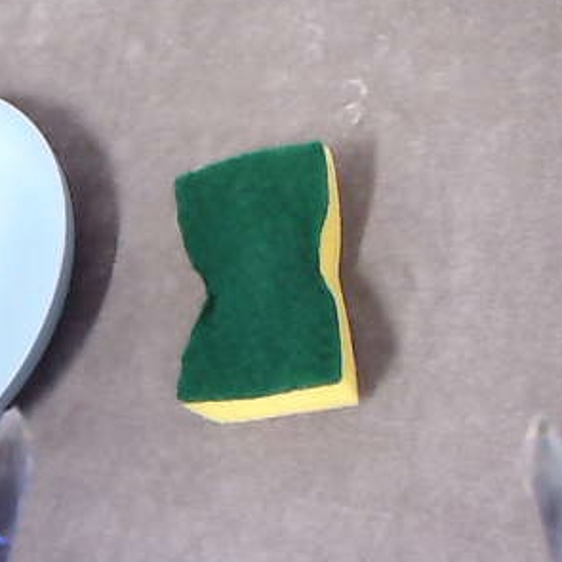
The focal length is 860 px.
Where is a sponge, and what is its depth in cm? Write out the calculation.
Position in the image: (269, 349)
Edges: (244, 155), (270, 415)
Span in the image = sqrt((270 - 244)**2 + (415 - 155)**2) = 261 px
Actual span ~ 10.4 cm
Depth = focal length * actual span / span in the image = 860 * 10.4 / 261 = 34.3 cm
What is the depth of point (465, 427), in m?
0.312
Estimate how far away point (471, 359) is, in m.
0.319
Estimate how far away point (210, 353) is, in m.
0.325
